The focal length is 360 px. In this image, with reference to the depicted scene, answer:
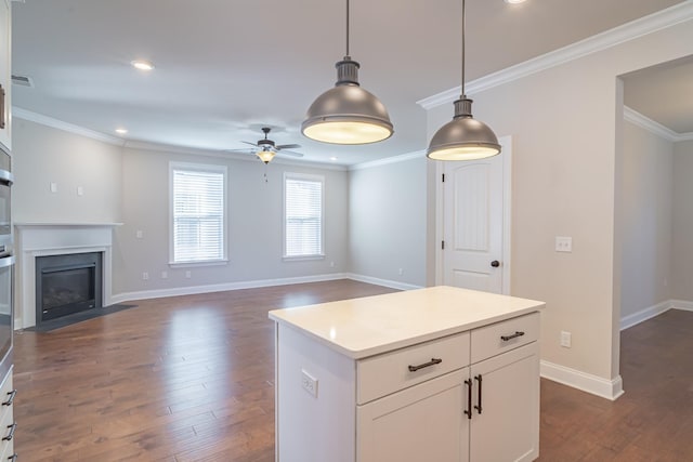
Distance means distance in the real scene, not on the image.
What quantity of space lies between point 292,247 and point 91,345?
4.66 m

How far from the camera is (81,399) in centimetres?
280

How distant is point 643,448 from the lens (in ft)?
7.23

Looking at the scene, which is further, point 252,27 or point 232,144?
point 232,144

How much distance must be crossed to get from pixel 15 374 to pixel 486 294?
4042 mm

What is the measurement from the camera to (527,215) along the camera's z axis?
131 inches

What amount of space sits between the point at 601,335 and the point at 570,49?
7.66 ft

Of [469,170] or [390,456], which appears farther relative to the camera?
[469,170]

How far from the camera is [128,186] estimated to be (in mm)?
6379

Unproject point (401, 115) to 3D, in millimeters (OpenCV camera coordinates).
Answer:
(712, -1508, 4699)

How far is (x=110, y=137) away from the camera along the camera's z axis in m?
5.96

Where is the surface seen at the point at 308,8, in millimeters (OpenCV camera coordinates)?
(-257, -1489, 2410)

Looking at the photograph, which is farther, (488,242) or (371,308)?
(488,242)

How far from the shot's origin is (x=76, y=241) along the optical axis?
5.36 metres

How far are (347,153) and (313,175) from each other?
5.08 ft

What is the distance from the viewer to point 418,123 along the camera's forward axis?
5086 millimetres

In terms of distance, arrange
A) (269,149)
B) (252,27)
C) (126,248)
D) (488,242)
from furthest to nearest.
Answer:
(126,248), (269,149), (488,242), (252,27)

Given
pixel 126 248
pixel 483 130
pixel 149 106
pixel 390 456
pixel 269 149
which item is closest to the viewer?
pixel 390 456

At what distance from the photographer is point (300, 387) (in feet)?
5.15

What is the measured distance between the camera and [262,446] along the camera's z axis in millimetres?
2238

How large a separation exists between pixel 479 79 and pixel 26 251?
5.87 meters

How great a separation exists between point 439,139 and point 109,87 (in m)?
3.66

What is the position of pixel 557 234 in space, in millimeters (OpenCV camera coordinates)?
(1826, 28, 3131)
